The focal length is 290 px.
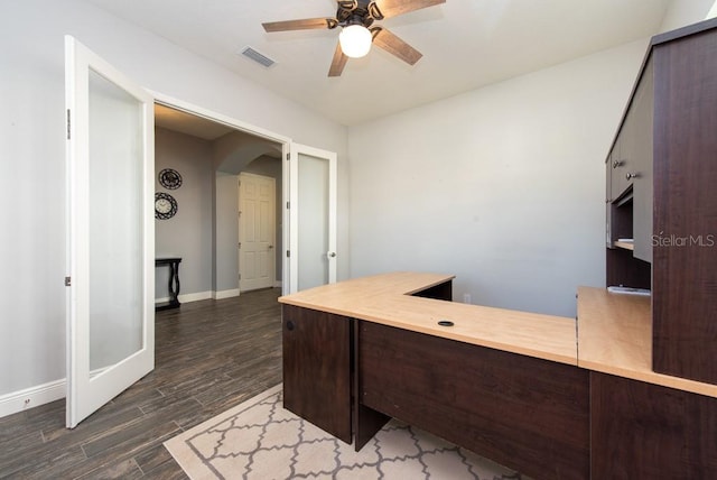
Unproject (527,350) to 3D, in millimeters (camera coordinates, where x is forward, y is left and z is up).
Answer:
(1021, -603, -394)

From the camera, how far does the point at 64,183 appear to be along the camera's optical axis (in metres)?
2.03

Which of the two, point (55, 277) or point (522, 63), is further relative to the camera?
point (522, 63)

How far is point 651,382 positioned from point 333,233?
134 inches

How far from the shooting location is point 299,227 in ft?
12.1

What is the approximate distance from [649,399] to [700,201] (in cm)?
56

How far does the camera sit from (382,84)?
3.24 metres

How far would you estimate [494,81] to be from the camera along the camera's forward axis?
124 inches

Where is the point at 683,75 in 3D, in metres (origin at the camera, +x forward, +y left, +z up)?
(0.76, -0.86, 0.43)

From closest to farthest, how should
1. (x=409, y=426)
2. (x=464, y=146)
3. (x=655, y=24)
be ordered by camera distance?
(x=409, y=426)
(x=655, y=24)
(x=464, y=146)

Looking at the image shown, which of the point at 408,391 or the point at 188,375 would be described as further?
the point at 188,375

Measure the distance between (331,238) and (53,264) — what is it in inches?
104

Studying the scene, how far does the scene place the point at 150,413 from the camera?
6.03 ft

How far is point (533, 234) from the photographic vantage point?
3.01m

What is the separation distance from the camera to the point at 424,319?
1.37 metres

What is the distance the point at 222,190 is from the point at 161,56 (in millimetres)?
2849

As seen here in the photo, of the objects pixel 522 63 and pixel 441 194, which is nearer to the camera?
pixel 522 63

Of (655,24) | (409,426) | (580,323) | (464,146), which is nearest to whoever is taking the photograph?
(580,323)

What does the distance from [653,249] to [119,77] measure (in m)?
3.03

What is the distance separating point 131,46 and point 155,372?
2660 mm

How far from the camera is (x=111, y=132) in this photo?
2.12 meters

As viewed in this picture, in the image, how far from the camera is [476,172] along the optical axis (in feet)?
11.0

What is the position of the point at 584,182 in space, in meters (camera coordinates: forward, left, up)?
(2.75, -2.17, 0.55)
